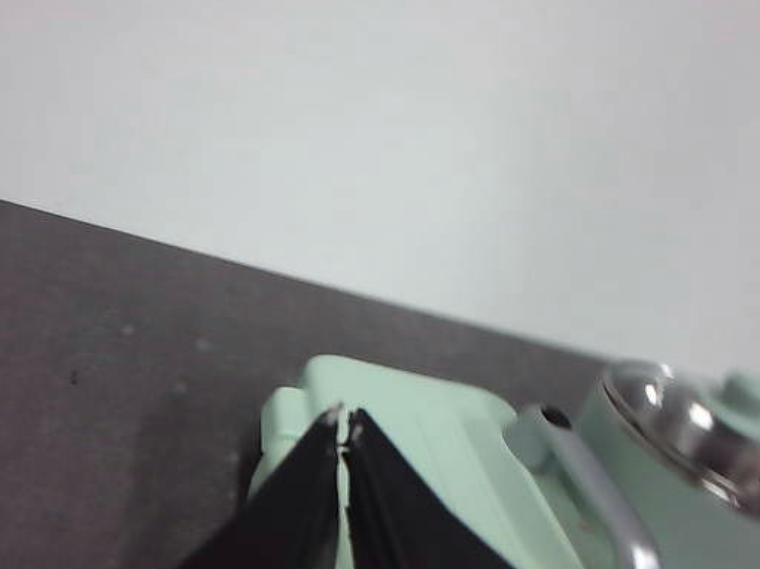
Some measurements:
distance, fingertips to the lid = 0.396 metres.
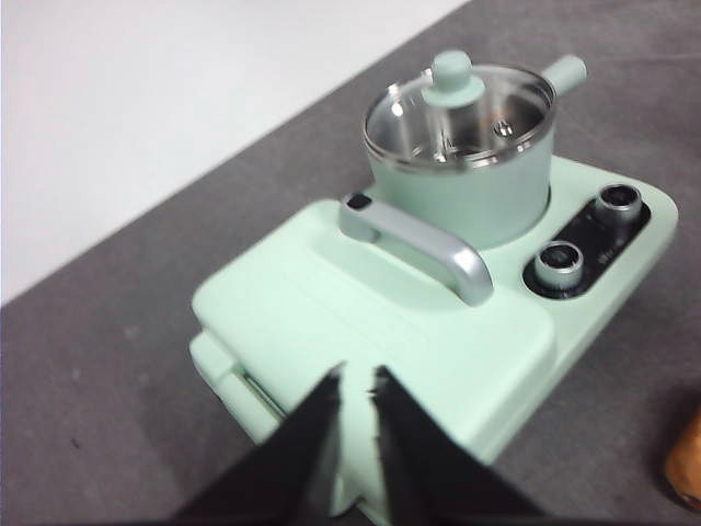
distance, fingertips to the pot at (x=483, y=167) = 0.273 metres.
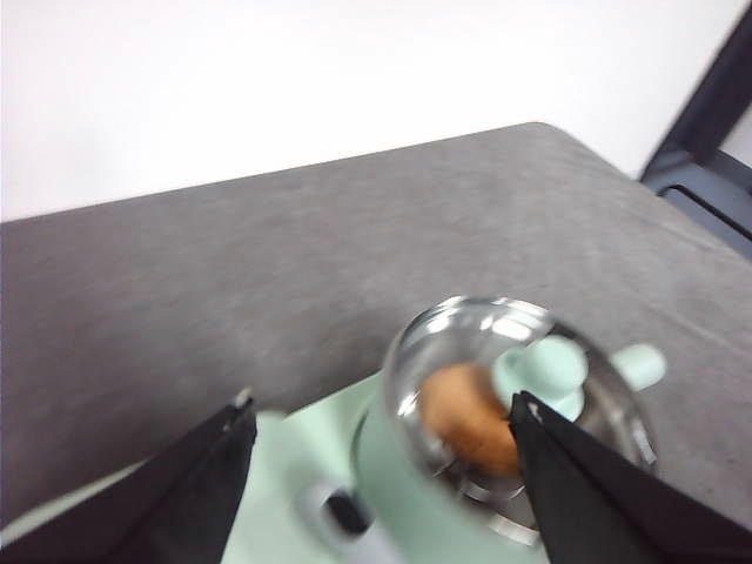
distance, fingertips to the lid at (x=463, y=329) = 0.219 metres.
